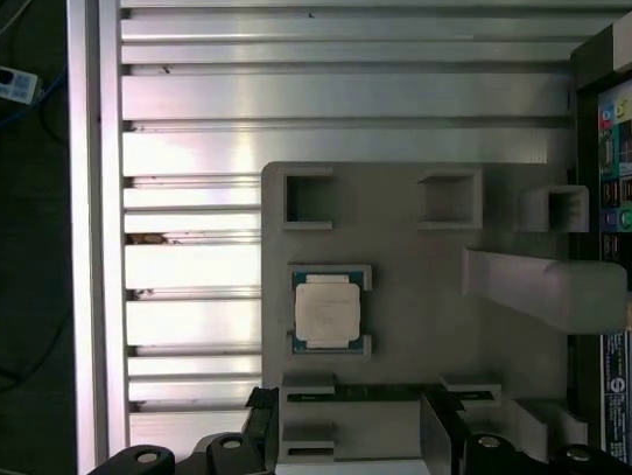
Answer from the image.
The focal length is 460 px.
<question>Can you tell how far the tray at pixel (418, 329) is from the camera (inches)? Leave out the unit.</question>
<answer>12.8</answer>
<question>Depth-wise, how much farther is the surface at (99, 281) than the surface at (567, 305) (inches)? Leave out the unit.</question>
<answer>5.6</answer>
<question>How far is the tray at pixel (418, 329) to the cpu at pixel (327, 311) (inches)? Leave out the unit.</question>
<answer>2.7</answer>
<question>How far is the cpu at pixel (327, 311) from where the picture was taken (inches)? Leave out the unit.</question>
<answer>12.1</answer>
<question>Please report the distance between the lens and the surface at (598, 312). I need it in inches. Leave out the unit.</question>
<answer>7.3</answer>
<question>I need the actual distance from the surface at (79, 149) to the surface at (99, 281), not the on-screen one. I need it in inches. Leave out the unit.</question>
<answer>3.7</answer>
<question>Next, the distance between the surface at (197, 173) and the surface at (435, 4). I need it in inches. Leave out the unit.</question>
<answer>8.2</answer>
